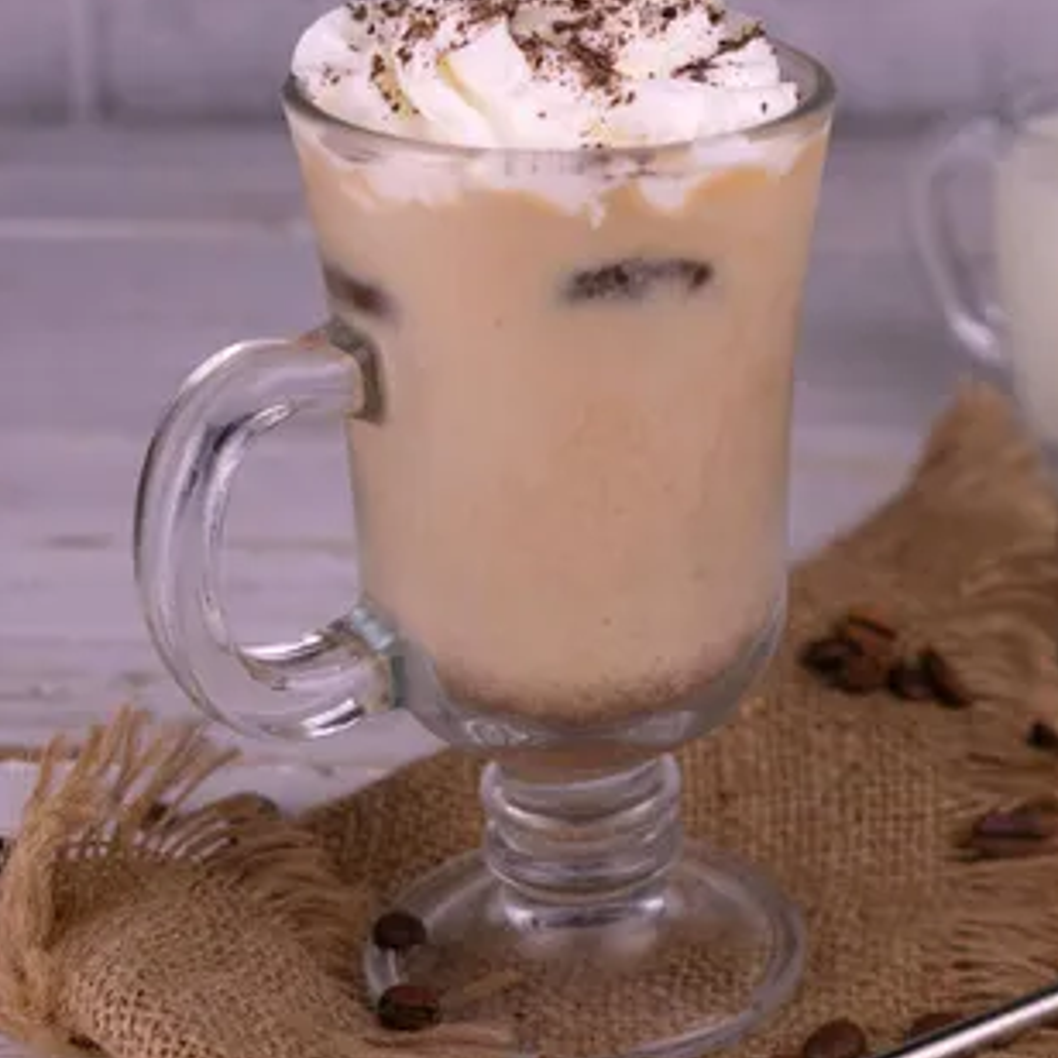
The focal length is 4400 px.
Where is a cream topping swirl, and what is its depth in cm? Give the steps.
Position in the image: (551, 36)
Edge pixels: (293, 53), (757, 25)
Apparent size = √((757 - 293)² + (53 - 25)²) = 465 px
Real size ≈ 7.1 cm
Distance from the camera = focal length × real size / apparent size = 4400 × 7.1 / 465 = 67.2 cm
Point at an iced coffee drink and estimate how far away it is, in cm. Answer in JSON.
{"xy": [568, 307], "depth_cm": 66.5}
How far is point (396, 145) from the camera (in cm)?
65.8
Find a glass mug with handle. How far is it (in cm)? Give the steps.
Position in the image: (534, 537)
Edge pixels: (506, 152), (568, 1052)
Apparent size = √((568 - 506)² + (1052 - 152)²) = 902 px
Real size ≈ 14.0 cm
Distance from the camera = focal length × real size / apparent size = 4400 × 14.0 / 902 = 68.3 cm
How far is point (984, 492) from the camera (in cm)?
86.9
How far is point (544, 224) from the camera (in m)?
0.66
